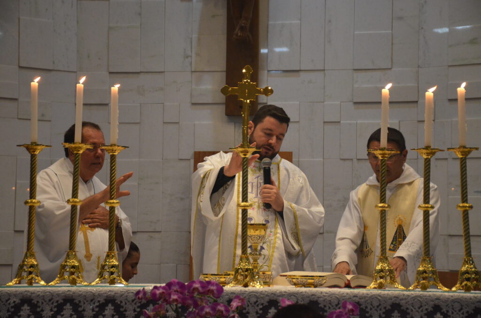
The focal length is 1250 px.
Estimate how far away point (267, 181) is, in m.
7.796
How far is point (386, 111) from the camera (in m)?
6.530
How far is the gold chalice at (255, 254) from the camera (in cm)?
712.3
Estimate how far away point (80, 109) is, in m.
6.568
